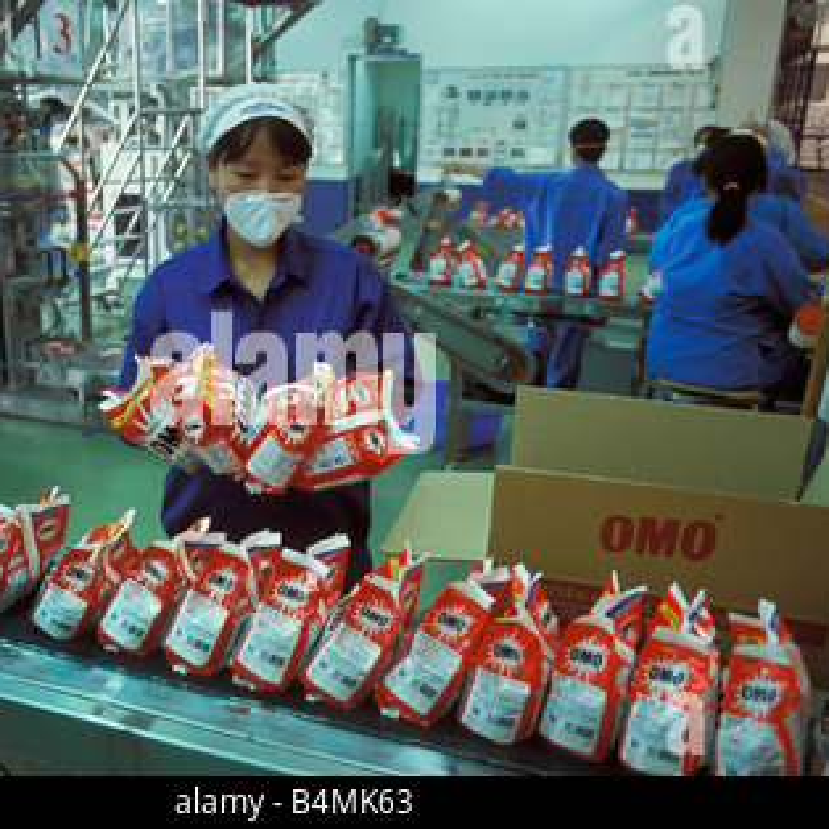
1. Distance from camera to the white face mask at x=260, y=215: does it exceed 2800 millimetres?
No
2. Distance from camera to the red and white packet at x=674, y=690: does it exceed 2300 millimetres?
No
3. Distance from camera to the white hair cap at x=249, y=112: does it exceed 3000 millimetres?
No
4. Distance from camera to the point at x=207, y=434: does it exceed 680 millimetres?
Yes
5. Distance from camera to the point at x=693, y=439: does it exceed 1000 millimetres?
Yes
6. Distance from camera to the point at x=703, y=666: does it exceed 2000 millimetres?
No
